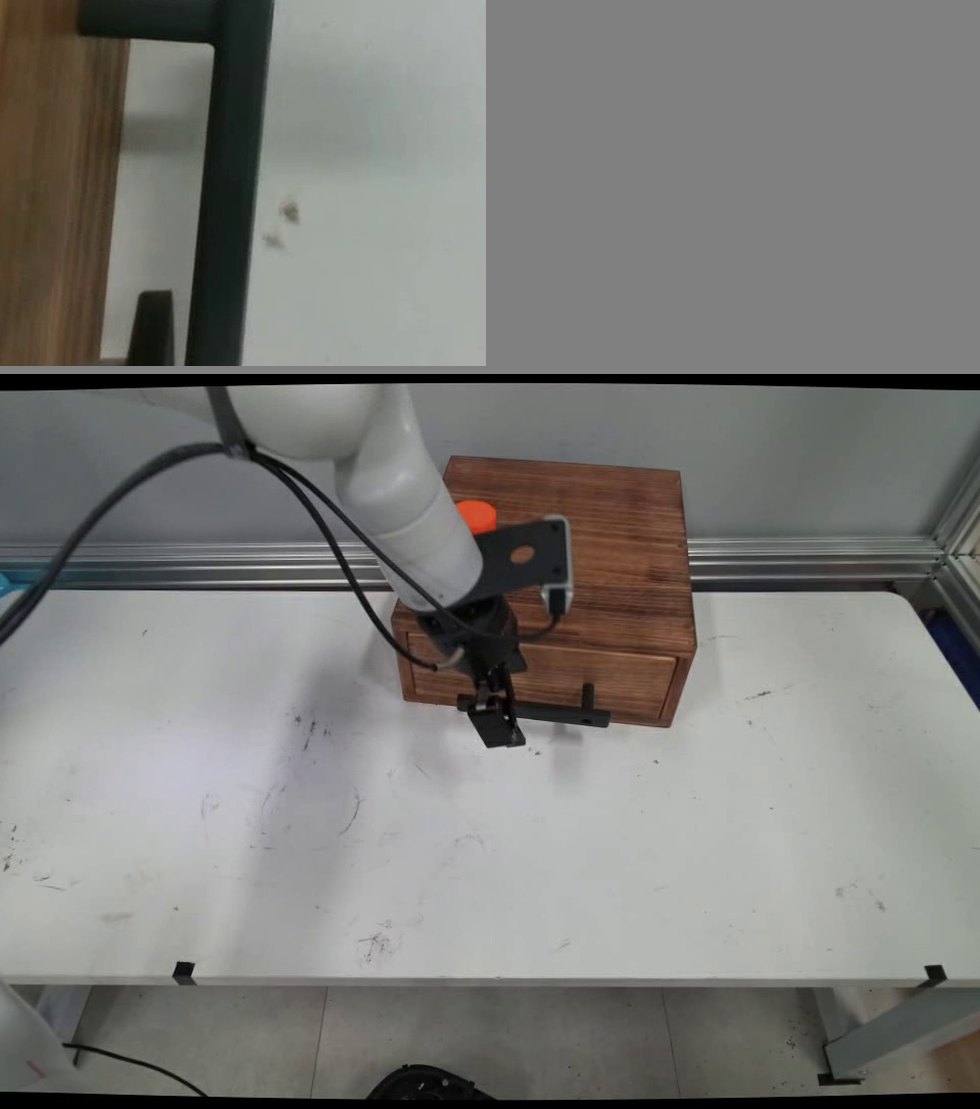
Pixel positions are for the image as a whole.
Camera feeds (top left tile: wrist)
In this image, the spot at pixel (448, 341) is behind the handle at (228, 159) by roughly 63 millimeters.
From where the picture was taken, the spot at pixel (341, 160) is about 315 millimeters away.
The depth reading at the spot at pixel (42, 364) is 252 millimeters.
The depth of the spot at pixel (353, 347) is 311 millimeters.
